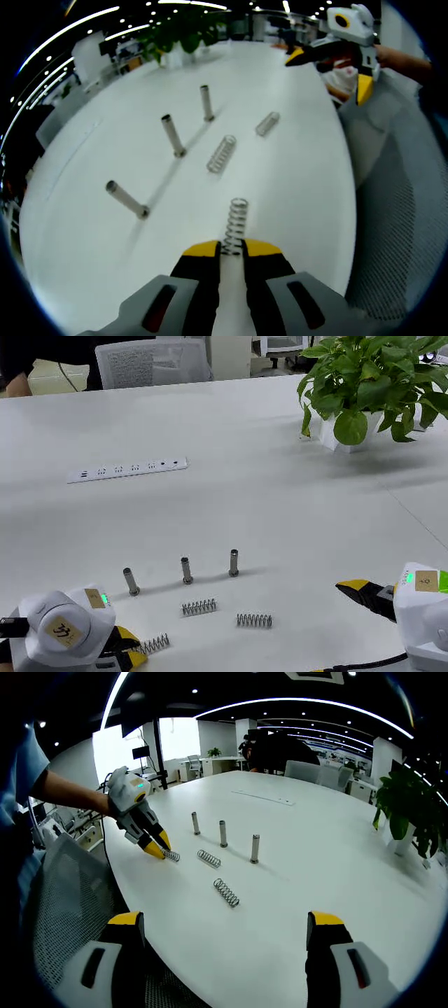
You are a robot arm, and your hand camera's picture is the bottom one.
Of the spot at pixel [210, 721] and the springs at [225, 892], the camera is farther from the spot at pixel [210, 721].
Seen from the camera, the spot at pixel [128, 812] lies at a depth of 9.5 inches.
Between the spot at pixel [261, 832] and the spot at pixel [237, 727], the more distant from the lens is the spot at pixel [237, 727].
The 3D distance between the spot at pixel [128, 812] and the spot at pixel [167, 950] comes to 9.9 inches.
The spot at pixel [243, 922] is at a depth of 7.0 inches.
Of the spot at pixel [327, 745] and the spot at pixel [167, 950], the one in front from the camera's view is the spot at pixel [167, 950].
The vector from the springs at [225, 892] to the spot at pixel [261, 832] has a length of 7.8 inches.
